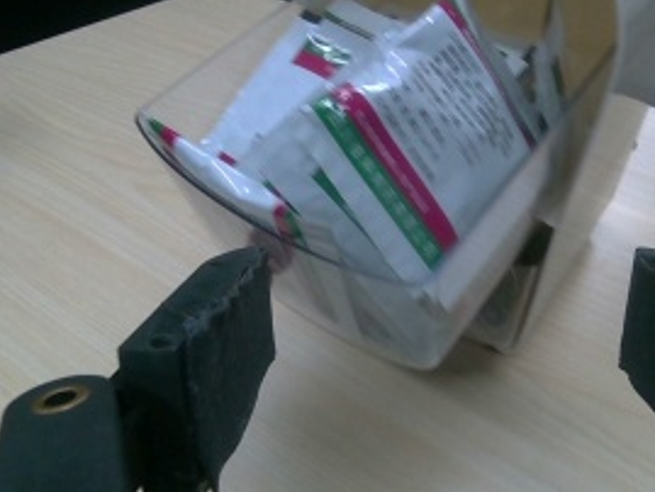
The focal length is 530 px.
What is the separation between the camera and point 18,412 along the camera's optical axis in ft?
0.215

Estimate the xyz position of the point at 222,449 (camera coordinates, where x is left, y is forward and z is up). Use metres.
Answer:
(0.015, 0.079, -0.029)

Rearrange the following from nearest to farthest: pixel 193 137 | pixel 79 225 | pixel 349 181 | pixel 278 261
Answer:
pixel 349 181, pixel 278 261, pixel 193 137, pixel 79 225

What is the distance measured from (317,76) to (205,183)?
0.070 meters

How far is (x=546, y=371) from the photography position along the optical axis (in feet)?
0.875

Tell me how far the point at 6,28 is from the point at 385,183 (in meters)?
0.950

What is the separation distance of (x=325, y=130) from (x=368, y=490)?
167 mm

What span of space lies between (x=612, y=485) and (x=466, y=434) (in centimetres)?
6.8

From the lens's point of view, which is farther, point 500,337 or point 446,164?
point 500,337

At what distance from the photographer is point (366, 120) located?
5.58 inches

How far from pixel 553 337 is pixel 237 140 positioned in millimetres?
200

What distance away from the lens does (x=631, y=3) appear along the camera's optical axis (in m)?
0.147

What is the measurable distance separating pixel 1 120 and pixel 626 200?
0.507 m

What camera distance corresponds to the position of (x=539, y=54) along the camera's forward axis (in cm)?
16.1

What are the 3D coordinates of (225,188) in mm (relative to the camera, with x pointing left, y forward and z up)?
(27, 150, 16)

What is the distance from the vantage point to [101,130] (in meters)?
0.458

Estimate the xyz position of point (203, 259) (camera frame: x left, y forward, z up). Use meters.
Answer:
(0.076, 0.343, -0.008)

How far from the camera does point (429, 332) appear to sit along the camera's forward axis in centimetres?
16.2

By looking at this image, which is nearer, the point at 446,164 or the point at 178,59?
the point at 446,164

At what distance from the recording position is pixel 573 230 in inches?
9.23

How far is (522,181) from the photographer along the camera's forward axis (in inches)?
6.54

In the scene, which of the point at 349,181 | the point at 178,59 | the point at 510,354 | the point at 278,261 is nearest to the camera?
the point at 349,181

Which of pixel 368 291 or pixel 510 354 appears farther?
pixel 510 354
